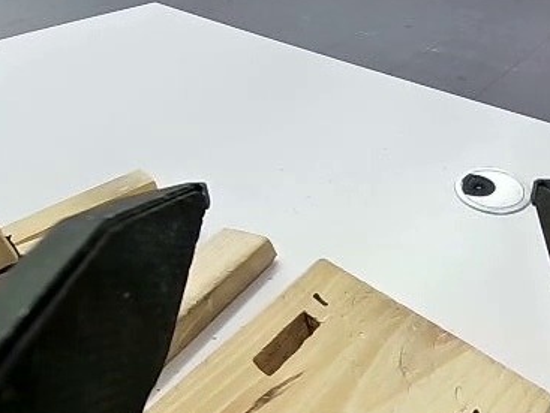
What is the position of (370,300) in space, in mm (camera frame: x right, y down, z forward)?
(50, 49, 238)

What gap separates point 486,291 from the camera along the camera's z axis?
262 mm

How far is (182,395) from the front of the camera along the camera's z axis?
8.53 inches

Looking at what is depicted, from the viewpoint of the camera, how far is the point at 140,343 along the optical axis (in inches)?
3.21

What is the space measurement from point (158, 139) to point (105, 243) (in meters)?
0.40

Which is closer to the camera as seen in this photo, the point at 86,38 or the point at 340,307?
the point at 340,307

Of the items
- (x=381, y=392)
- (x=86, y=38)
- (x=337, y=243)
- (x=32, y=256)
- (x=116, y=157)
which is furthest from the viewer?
(x=86, y=38)

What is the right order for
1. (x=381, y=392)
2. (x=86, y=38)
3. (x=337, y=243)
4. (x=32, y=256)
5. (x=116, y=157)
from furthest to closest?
(x=86, y=38) → (x=116, y=157) → (x=337, y=243) → (x=381, y=392) → (x=32, y=256)

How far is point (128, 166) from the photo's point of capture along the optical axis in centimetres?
42.2

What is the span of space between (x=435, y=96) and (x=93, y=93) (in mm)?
382

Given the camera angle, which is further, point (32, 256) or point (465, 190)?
point (465, 190)

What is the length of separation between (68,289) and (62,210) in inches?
12.45

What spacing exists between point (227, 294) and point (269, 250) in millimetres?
37

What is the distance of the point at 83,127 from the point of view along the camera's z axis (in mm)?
487

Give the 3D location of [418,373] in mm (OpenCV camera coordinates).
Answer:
(64, 75, 202)

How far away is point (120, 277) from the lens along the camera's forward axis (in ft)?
0.25

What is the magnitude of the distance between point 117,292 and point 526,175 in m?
0.35

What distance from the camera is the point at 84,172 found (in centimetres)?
42.4

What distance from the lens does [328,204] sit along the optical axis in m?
0.34

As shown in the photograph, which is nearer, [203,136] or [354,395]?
[354,395]

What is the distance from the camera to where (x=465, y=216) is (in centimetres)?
31.5

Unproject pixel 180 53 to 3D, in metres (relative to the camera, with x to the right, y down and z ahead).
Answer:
(-0.125, -0.208, 0.631)

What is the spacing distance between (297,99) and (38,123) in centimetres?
26.0
